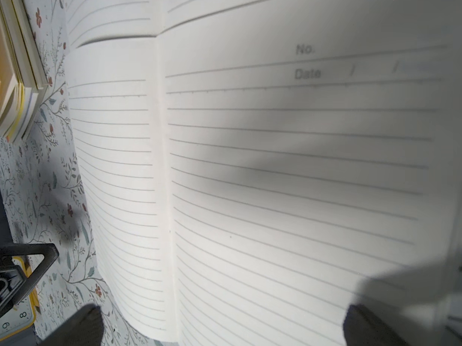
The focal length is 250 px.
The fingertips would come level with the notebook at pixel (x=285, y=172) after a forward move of 39 mm.
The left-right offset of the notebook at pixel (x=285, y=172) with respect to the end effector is 26 mm right.
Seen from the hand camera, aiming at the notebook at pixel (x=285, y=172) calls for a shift up.
